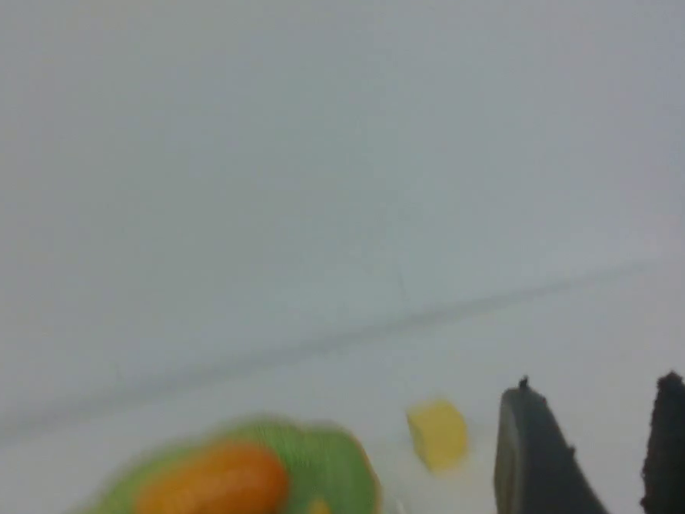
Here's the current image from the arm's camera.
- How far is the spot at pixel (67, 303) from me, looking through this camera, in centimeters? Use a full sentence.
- From where the picture was taken, the spot at pixel (67, 303) is about 73.8 centimeters away.
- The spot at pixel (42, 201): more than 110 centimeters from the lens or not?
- No.
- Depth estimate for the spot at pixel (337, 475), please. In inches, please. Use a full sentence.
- The range from the camera to the spot at pixel (337, 475) is 20.0 inches.
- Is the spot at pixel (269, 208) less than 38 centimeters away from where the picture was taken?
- No.
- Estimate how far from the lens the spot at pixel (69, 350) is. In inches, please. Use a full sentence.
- The estimated depth of the spot at pixel (69, 350) from the camera is 29.7 inches.
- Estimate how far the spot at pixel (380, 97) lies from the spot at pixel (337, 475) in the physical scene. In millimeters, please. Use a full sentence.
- The estimated distance from the spot at pixel (380, 97) to the spot at pixel (337, 475) is 380 millimeters.
